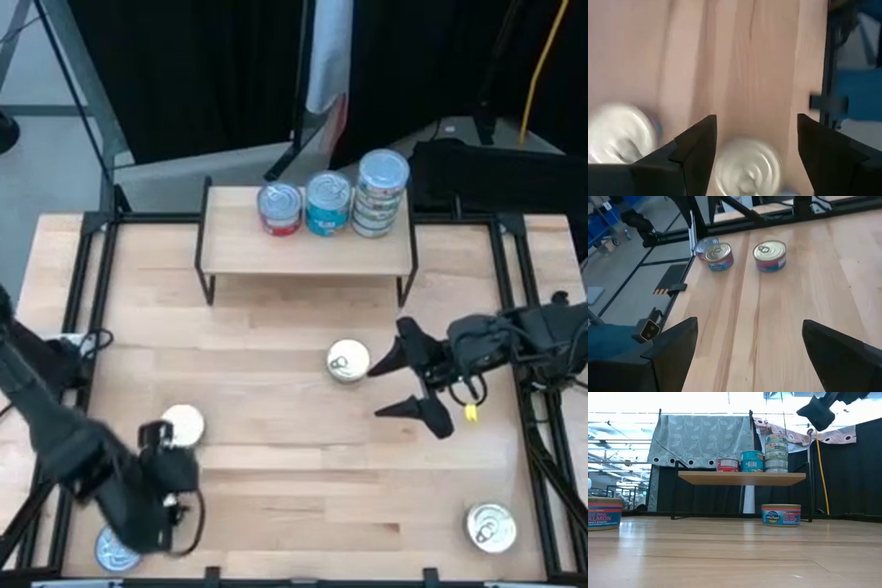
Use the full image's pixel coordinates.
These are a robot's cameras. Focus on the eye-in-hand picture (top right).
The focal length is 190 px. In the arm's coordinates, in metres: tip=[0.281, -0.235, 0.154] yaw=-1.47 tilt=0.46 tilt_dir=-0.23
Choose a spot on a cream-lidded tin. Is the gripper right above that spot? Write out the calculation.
Cream-lidded tin: pixel (748, 164)
Spot straight below the gripper: (725, 115)
Offset right in the image ≈ 0.022 m
Offset up in the image ≈ -0.054 m
Image right, in the arm's axes = (cos(yaw), sin(yaw)) = (cos(-1.47), sin(-1.47)) = (0.101, -0.995)
Image up, in the arm's axes = (-sin(yaw), cos(yaw)) = (0.995, 0.101)
Move = offset right · image right + offset up · image up = 0.022 · (0.101, -0.995) + (-0.054) · (0.995, 0.101) = (-0.052, -0.027) m
New position = tip + move = (0.281, -0.235) + (-0.052, -0.027) = (0.229, -0.262) m
Distance to move = √((-0.052)² + (-0.027)²) = 0.059 m
Lined up (within 0.02 m)? 0.059 ≥ 0.02, so no
